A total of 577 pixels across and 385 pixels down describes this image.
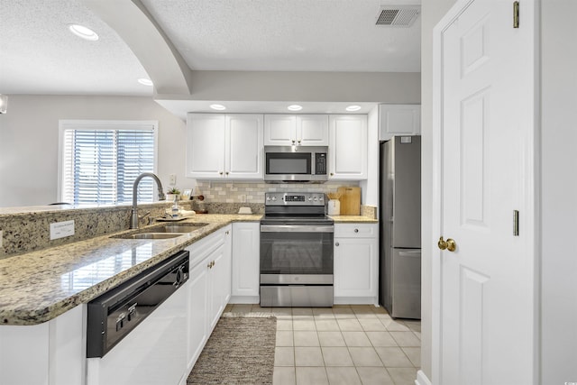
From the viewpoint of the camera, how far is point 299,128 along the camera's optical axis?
10.8ft

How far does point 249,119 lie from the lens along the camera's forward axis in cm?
329

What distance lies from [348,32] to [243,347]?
2589 millimetres

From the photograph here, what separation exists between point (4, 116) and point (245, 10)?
3.97 meters

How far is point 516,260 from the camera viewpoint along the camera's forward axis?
3.16 feet

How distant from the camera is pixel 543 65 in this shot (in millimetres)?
882

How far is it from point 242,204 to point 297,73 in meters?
1.69

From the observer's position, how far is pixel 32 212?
1225 millimetres

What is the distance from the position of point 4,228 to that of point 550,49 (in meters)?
2.04

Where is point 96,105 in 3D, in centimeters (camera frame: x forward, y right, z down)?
(385, -262, -118)

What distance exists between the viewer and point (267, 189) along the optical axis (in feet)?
11.9

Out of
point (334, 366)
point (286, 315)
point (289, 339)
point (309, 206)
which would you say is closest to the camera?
point (334, 366)

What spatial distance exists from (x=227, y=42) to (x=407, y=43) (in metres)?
1.55

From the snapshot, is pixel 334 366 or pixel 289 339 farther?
pixel 289 339

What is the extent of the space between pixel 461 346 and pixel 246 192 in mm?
2788

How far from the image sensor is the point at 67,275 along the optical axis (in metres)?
0.88

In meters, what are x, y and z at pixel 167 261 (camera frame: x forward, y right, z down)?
(1.28, -0.55, 0.32)

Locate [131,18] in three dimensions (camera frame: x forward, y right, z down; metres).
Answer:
(2.03, -1.13, -1.26)

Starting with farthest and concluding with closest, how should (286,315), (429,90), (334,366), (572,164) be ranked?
1. (286,315)
2. (334,366)
3. (429,90)
4. (572,164)

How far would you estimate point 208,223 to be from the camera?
8.23 ft

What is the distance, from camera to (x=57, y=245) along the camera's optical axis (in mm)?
1338

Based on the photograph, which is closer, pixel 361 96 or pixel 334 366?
pixel 334 366
